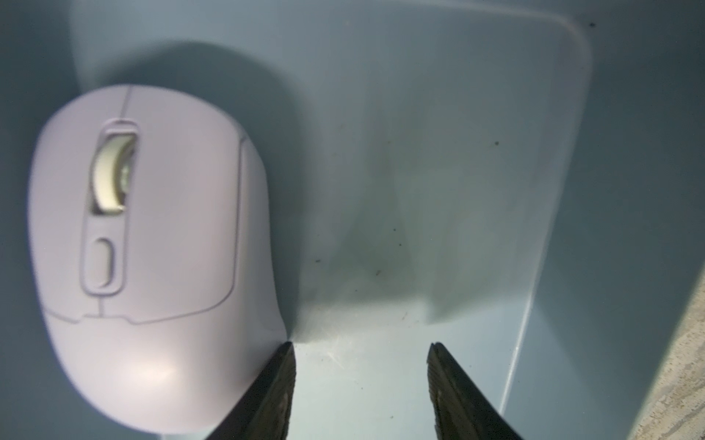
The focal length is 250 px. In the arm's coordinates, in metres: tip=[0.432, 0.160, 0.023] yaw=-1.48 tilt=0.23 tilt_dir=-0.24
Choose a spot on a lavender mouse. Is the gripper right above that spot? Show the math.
Lavender mouse: pixel (152, 259)
Where the gripper would land: (356, 332)
Error right in the image ≈ -0.052 m
Error up in the image ≈ 0.049 m
Image right, in the arm's axes = (cos(yaw), sin(yaw)) = (cos(-1.48), sin(-1.48)) = (0.091, -0.996)
Image up, in the arm's axes = (-sin(yaw), cos(yaw)) = (0.996, 0.091)
Move = error right × image right + error up × image up = -0.052 × (0.091, -0.996) + 0.049 × (0.996, 0.091) = (0.044, 0.056) m
Goal = tip + move = (0.432, 0.160) + (0.044, 0.056) = (0.476, 0.216) m
Distance to move = √(0.044² + 0.056²) = 0.071 m
Lined up (within 0.02 m)? 0.071 ≥ 0.02, so no
